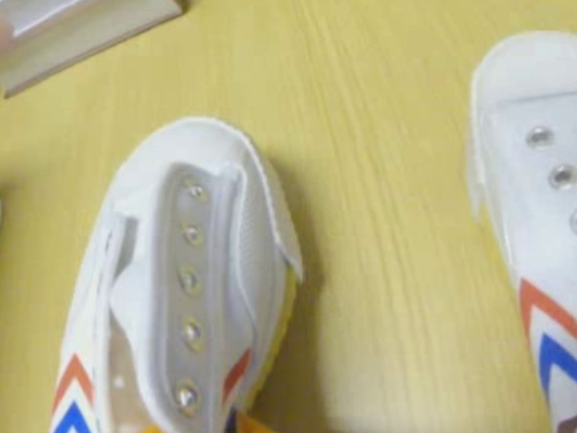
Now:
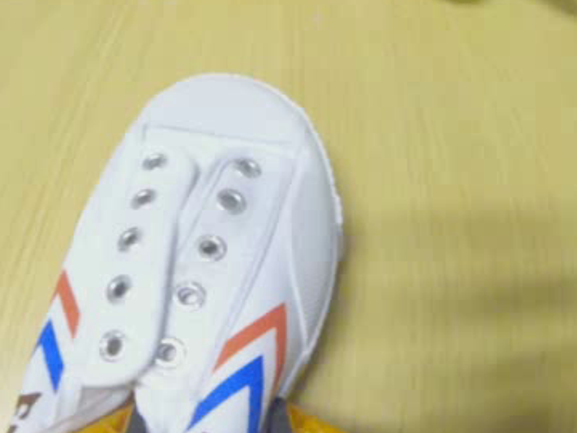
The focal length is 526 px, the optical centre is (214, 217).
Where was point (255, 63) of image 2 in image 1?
[494, 20]
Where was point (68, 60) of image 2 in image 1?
[297, 68]
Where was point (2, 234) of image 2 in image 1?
[366, 265]
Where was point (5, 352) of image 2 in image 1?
[445, 385]
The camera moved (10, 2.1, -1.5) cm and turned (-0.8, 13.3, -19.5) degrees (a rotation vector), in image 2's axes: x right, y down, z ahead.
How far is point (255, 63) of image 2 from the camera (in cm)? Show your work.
Match in image 1: (494, 20)
Lens distortion: too large to triangulate
Depth by eye ≈ 27.6 cm
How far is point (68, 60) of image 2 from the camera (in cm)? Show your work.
Match in image 1: (297, 68)
Lens distortion: too large to triangulate
Depth by eye ≈ 29.8 cm
